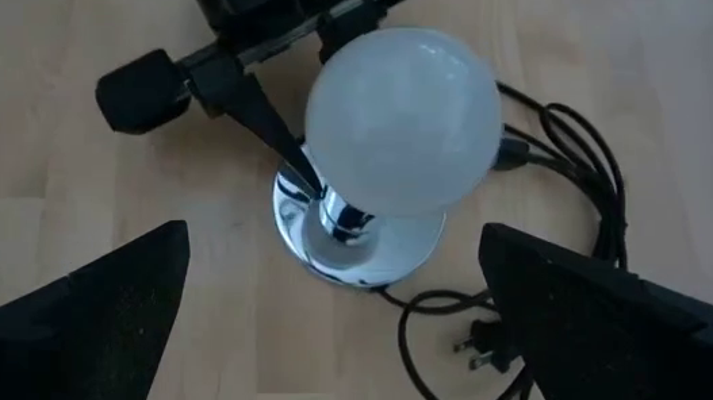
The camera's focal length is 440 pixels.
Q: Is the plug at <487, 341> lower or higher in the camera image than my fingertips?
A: Lower.
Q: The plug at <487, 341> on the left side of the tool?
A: No.
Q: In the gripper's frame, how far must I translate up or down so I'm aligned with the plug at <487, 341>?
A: Down 116 mm.
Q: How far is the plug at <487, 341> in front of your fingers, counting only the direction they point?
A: 90 mm.
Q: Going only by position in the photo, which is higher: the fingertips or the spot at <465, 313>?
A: The fingertips.
